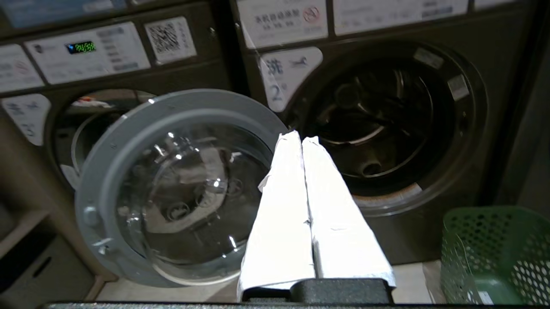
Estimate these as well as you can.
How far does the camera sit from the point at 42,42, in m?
0.642m
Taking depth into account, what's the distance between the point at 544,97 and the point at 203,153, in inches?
34.0in
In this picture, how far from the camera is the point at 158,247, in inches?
25.8in
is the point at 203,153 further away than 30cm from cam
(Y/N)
Y
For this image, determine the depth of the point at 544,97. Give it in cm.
69.8cm
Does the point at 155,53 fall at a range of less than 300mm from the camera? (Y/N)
N
